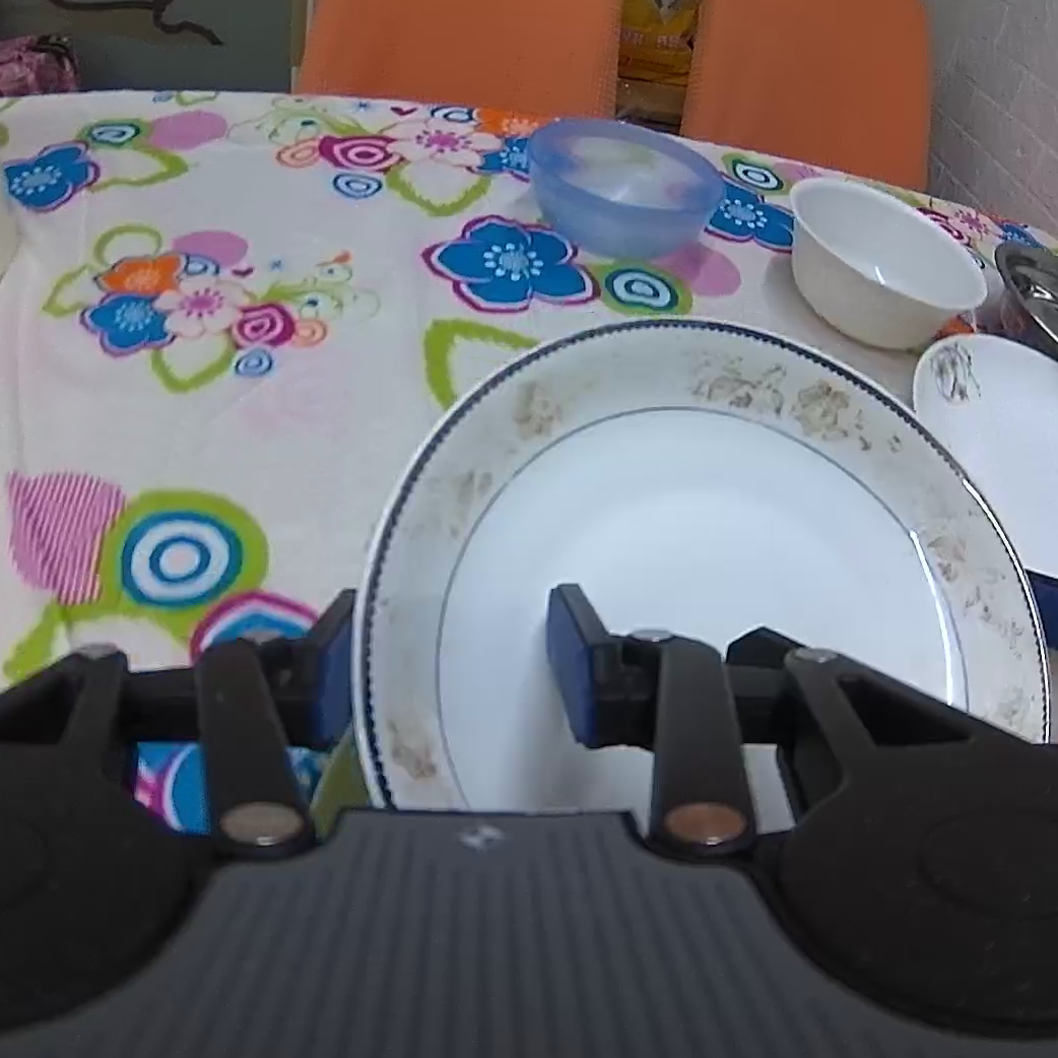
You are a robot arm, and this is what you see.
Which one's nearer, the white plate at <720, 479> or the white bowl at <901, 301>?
white plate
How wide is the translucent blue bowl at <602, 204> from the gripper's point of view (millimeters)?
83
